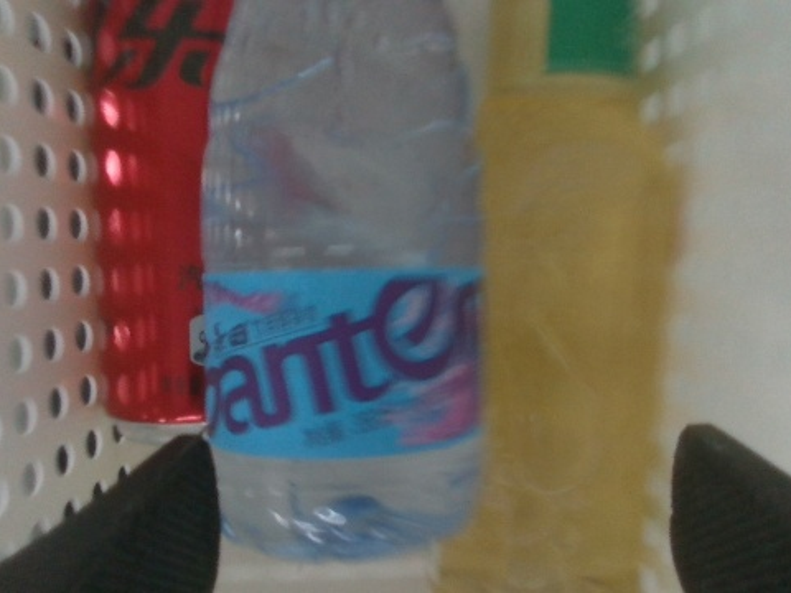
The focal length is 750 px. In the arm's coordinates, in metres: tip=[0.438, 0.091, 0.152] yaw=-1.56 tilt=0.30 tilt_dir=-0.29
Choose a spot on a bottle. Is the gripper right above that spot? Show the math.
Bottle: at (348, 322)
Going straight down, the gripper lands at: (423, 426)
Error right in the image ≈ -0.016 m
Error up in the image ≈ 0.024 m
Image right, in the arm's axes = (cos(yaw), sin(yaw)) = (cos(-1.56), sin(-1.56)) = (0.011, -1.000)
Image up, in the arm's axes = (-sin(yaw), cos(yaw)) = (1.000, 0.011)
Move = error right × image right + error up × image up = -0.016 × (0.011, -1.000) + 0.024 × (1.000, 0.011) = (0.024, 0.016) m
New position = tip + move = (0.438, 0.091) + (0.024, 0.016) = (0.462, 0.107) m
Length of the move = √(0.024² + 0.016²) = 0.029 m
Lined up (within 0.02 m)? 0.029 ≥ 0.02, so no
